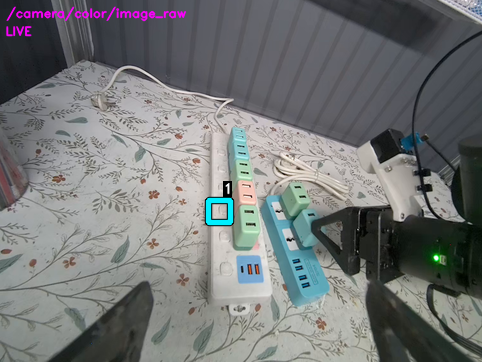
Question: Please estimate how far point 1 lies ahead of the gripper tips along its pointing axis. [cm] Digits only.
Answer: 20.4

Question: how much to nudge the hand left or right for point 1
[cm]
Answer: left: 5.6

